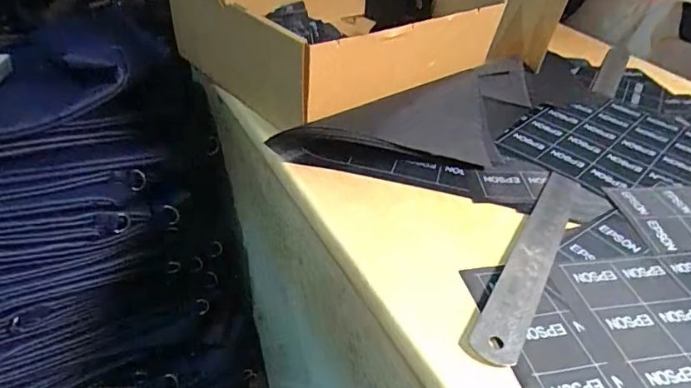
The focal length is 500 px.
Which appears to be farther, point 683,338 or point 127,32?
point 127,32

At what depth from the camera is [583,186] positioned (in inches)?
17.45

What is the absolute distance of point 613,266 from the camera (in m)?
0.36

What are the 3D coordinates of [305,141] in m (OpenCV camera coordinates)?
(-0.034, -0.044, 0.425)

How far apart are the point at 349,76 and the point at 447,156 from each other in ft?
0.38

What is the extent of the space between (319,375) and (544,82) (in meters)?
0.46

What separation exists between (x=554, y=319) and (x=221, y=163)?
51.9 centimetres

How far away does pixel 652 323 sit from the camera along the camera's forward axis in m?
0.33

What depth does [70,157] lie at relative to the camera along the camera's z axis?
577 millimetres

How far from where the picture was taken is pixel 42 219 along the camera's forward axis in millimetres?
561

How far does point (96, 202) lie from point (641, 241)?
55.6 centimetres

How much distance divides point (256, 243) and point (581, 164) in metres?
0.49

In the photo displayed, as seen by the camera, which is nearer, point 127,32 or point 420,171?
point 420,171

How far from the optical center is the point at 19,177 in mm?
550

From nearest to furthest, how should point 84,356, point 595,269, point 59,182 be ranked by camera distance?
point 595,269
point 59,182
point 84,356

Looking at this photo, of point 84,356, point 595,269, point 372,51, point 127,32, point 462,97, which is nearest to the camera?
point 595,269

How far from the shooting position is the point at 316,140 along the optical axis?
423 mm

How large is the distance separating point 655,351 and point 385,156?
0.24m

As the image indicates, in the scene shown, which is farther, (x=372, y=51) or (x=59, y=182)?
(x=59, y=182)

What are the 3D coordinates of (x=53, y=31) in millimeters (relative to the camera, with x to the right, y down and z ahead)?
(-552, -308, 948)

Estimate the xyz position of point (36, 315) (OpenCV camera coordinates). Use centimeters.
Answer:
(-37.2, 14.7, 60.2)

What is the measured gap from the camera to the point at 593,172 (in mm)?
457

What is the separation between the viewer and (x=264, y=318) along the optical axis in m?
0.81
